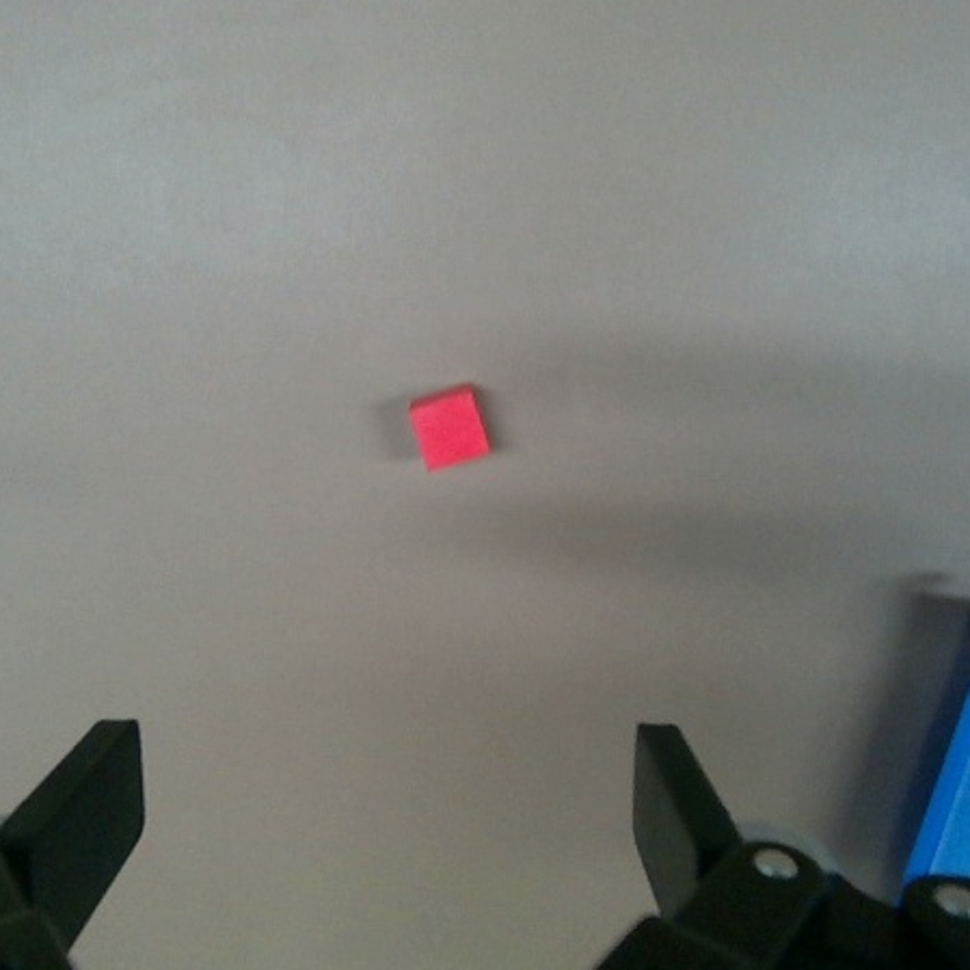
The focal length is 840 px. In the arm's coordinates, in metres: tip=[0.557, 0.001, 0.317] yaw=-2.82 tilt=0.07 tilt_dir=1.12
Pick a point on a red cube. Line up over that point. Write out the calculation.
Red cube: pixel (448, 424)
Going straight down, the gripper lands at: (451, 496)
Offset right in the picture ~ 0.000 m
Offset up in the picture ~ 0.044 m
Picture right, in the arm's axes = (cos(yaw), sin(yaw)) = (cos(-2.82), sin(-2.82)) = (-0.949, -0.316)
Picture up, in the arm's axes = (-sin(yaw), cos(yaw)) = (0.316, -0.949)
Move = offset right * picture right + offset up * picture up = 0.000 * (-0.949, -0.316) + 0.044 * (0.316, -0.949) = (0.014, -0.042) m
Target = tip + move = (0.557, 0.001) + (0.014, -0.042) = (0.571, -0.041) m
Distance to move = sqrt(0.014**2 + (-0.042)**2) = 0.044 m
Already lined up (within 0.02 m)? 0.044 >= 0.02, so no
